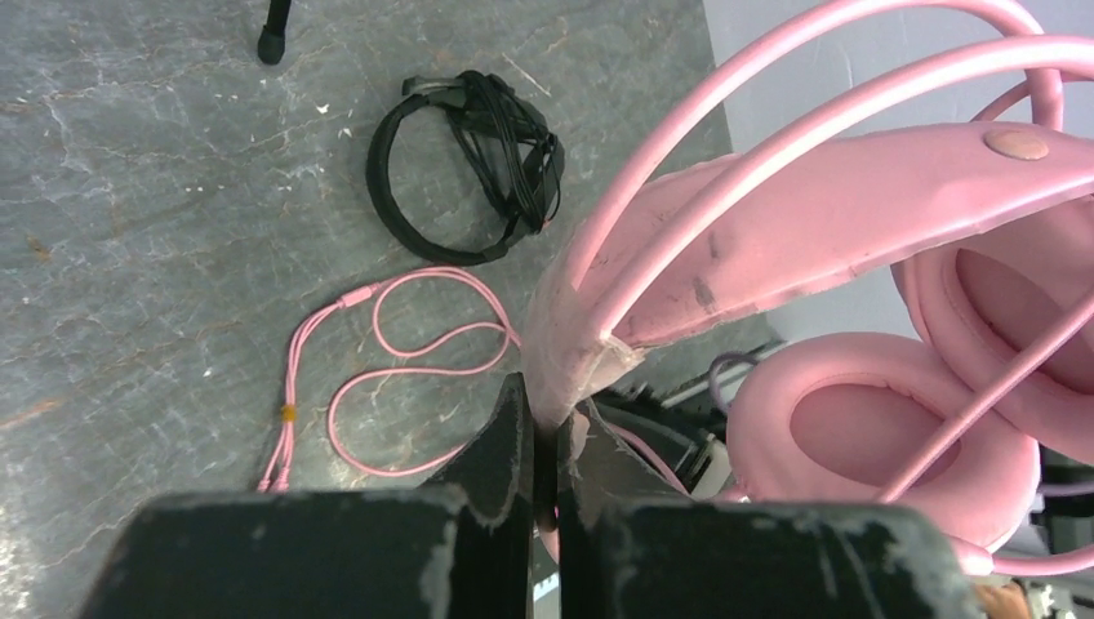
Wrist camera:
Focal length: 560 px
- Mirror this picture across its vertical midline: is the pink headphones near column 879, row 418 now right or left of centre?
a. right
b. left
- b
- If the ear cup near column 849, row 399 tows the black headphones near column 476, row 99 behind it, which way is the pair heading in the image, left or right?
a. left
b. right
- b
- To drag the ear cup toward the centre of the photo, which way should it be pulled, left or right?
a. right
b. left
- b
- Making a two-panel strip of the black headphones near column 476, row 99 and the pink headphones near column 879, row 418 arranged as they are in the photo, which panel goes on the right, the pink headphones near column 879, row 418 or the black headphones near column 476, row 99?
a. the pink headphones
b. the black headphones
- a
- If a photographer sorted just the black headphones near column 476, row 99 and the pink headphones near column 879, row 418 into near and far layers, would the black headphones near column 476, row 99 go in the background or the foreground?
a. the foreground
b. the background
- b
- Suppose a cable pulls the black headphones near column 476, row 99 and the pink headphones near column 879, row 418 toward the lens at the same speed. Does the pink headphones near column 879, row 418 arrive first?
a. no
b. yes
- b
